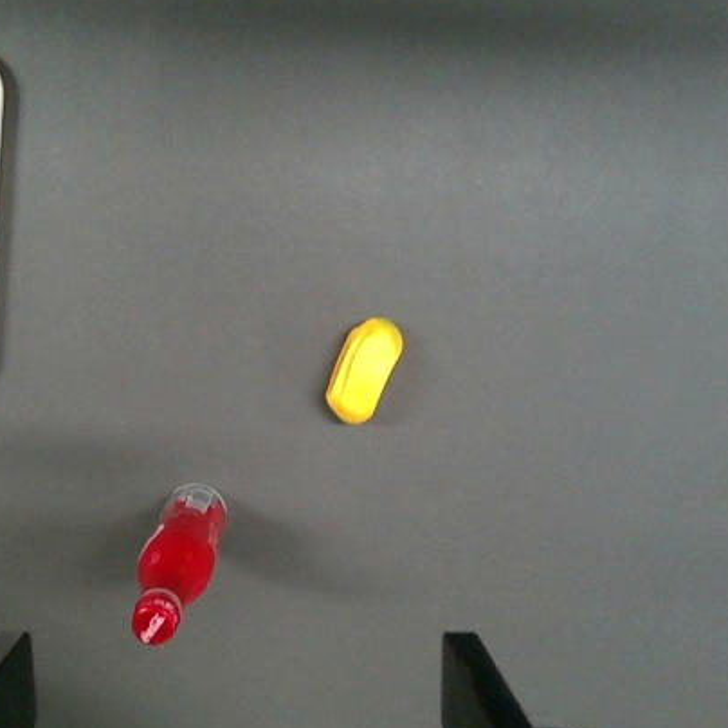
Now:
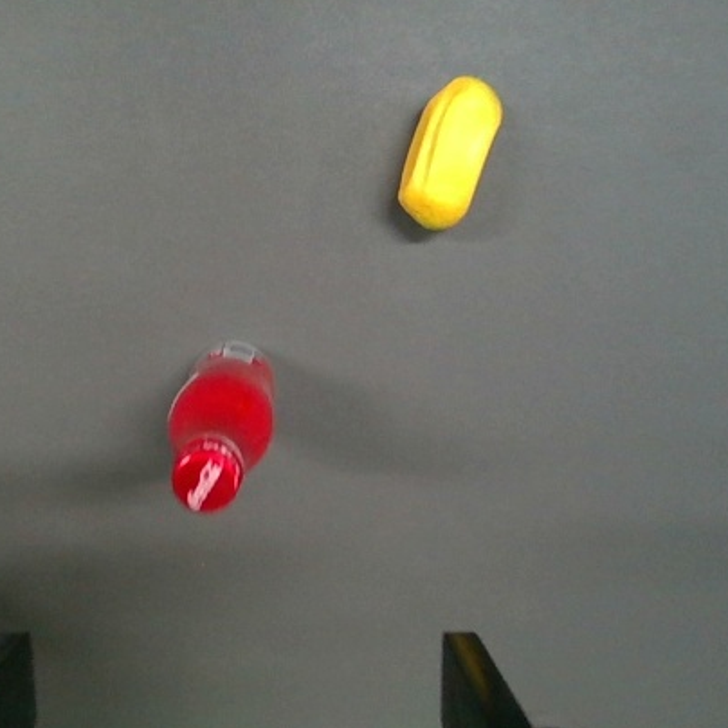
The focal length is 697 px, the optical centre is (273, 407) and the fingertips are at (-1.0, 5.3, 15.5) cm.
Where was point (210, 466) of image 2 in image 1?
[157, 617]
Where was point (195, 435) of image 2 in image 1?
[150, 590]
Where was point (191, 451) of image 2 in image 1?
[146, 604]
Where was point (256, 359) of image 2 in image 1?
[211, 506]
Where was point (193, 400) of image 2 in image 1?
[155, 555]
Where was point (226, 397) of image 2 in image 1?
[177, 556]
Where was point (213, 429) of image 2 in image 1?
[163, 586]
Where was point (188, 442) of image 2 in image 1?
[144, 595]
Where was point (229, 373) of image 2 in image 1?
[184, 530]
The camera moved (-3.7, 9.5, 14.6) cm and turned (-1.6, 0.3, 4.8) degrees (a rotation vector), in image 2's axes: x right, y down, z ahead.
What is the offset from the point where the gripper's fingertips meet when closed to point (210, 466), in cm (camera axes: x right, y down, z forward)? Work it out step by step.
Same point in image 1: (157, 617)
Lens distortion: small
Without the rotation = (157, 617) rotated by (1.6, -0.3, -4.8) degrees = (171, 605)
Parallax in y = 605 - 466 = 139 px
Pixels from centre = 605 - 407 = 198 px
Depth = (focal length * move down - pixels from centre * move ahead) / parallax = (697 * 9.5 - 198 * 14.6) / 139 = (6621.5 - 2890.8) / 139 = 3730.7 / 139 = 26.8 cm
Right of the camera = (x - centre x) * depth / focal length = (210 - 273) * 26.8 / 697 = -2.4 cm
Down from the camera = (y - centre y) * depth / focal length = (466 - 407) * 26.8 / 697 = 2.3 cm
From the fingertips = (right, down, depth) - fingertips = (-2.4, 2.3, 26.8) - (-1.0, 5.3, 15.5) = (-1.4, -3.0, 11.3) cm
Would the fingertips close on that exact spot? no
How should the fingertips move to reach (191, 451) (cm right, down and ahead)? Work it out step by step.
Same point in image 1: (146, 604)
Lens distortion: small
Without the rotation = (146, 604) rotated by (1.6, -0.3, -4.8) degrees = (159, 593)
Parallax in y = 593 - 451 = 142 px
Pixels from centre = 593 - 407 = 186 px
Depth = (focal length * move down - pixels from centre * move ahead) / parallax = (697 * 9.5 - 186 * 14.6) / 142 = (6621.5 - 2715.6) / 142 = 3905.9 / 142 = 27.5 cm
Right of the camera = (x - centre x) * depth / focal length = (191 - 273) * 27.5 / 697 = -3.2 cm
Down from the camera = (y - centre y) * depth / focal length = (451 - 407) * 27.5 / 697 = 1.7 cm
From the fingertips = (right, down, depth) - fingertips = (-3.2, 1.7, 27.5) - (-1.0, 5.3, 15.5) = (-2.2, -3.6, 12.0) cm
Would the fingertips close on that exact spot? no
